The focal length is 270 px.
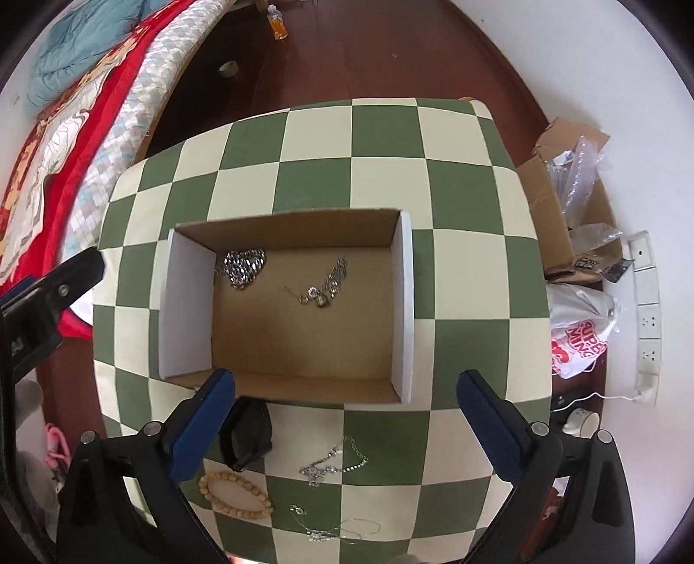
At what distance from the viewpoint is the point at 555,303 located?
485 mm

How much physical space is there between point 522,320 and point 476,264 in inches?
2.70

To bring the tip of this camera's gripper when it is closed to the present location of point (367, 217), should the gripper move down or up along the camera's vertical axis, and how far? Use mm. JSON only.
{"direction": "up", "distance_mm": 86}

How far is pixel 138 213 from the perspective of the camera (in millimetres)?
256

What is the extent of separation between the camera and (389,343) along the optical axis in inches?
8.32

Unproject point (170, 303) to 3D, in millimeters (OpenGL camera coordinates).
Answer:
(-130, -6, -168)

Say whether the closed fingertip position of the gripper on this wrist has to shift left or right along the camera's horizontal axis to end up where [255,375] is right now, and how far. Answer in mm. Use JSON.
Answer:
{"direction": "left", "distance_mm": 76}

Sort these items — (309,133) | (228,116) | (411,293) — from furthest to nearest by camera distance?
(228,116)
(309,133)
(411,293)

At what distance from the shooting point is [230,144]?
0.828 feet

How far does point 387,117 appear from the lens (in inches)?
9.40

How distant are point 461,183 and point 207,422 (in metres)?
0.26

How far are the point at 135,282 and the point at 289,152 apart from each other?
0.23 meters

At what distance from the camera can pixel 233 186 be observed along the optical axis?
0.24 metres

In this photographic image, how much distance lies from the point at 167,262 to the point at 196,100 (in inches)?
46.26

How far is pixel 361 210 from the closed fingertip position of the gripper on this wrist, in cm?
9.3

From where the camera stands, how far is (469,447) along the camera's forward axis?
19.3 cm

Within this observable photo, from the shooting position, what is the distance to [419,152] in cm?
23.1

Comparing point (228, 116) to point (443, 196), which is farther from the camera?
point (228, 116)

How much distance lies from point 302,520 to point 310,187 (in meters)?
0.33

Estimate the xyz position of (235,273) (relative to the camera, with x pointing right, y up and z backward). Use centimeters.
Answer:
(-9.9, 2.0, -22.7)

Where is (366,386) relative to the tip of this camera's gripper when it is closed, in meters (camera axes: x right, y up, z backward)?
(0.014, -0.028, -0.050)

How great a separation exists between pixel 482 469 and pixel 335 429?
14.9cm

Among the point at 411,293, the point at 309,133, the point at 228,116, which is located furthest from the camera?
the point at 228,116

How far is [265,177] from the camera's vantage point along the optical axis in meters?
0.24

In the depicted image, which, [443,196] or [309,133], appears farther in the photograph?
[309,133]

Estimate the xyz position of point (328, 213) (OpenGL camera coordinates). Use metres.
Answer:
(-0.011, 0.051, -0.162)
